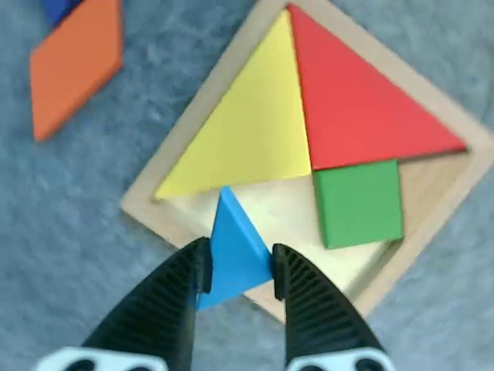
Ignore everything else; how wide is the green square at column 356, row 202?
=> 36 mm
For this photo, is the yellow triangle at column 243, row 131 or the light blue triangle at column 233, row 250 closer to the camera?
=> the light blue triangle
